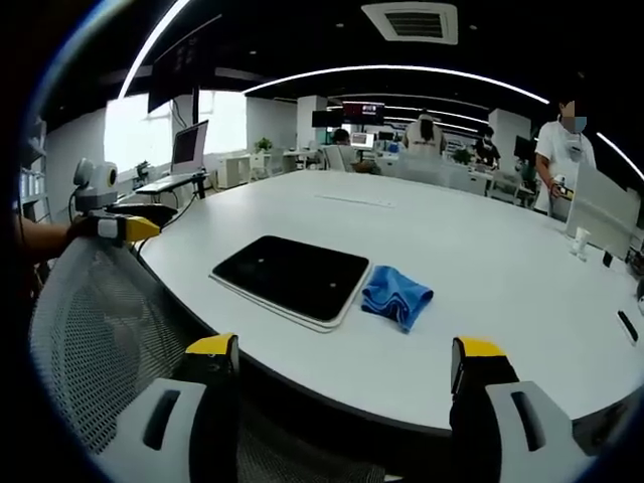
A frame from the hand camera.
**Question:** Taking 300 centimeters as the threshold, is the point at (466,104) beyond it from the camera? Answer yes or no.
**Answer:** yes

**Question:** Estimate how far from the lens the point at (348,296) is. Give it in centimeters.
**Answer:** 26.9 centimeters

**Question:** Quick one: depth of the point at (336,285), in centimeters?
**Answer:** 29.0 centimeters

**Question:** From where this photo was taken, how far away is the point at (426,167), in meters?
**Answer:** 1.153 meters

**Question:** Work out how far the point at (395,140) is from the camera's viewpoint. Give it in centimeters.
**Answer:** 548.6 centimeters

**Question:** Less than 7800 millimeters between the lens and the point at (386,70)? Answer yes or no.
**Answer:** yes

